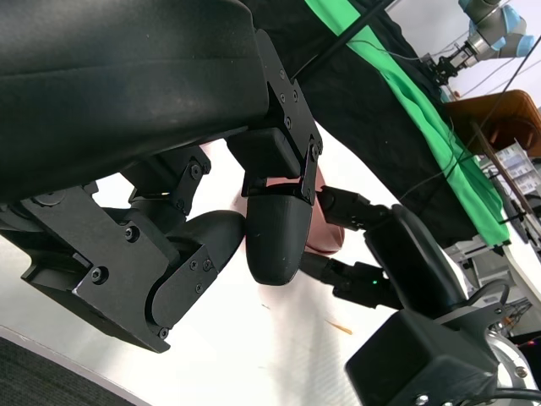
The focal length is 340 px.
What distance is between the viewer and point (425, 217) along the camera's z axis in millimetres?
1000

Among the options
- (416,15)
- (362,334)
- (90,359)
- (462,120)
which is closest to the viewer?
(90,359)

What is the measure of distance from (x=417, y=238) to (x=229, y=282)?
15.7cm

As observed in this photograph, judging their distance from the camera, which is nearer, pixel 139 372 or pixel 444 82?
pixel 139 372

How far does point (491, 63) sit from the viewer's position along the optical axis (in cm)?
132.7

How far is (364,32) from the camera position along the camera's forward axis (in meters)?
0.800

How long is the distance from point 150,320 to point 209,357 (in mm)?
173

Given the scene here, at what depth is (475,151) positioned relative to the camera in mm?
1044

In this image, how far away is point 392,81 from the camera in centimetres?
79.4

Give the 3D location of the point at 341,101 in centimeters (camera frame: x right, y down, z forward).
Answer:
(16.4, -25.0, 81.9)

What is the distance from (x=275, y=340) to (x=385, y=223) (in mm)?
140

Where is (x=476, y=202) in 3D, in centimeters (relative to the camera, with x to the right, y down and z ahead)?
(56.6, -0.1, 93.6)

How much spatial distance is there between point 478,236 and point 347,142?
525 millimetres

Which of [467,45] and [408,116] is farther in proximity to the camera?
[467,45]

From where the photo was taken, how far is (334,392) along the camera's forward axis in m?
0.314

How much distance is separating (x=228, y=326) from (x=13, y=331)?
141mm

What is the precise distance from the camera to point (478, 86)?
54.42 inches

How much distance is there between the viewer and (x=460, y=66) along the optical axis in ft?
3.805

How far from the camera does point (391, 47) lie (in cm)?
96.2

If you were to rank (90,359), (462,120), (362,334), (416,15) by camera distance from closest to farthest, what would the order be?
(90,359) < (362,334) < (462,120) < (416,15)

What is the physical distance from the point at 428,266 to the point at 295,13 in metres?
0.661

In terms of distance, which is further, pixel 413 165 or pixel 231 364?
pixel 413 165

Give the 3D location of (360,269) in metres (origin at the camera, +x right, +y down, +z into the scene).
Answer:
(0.077, 0.060, 0.302)
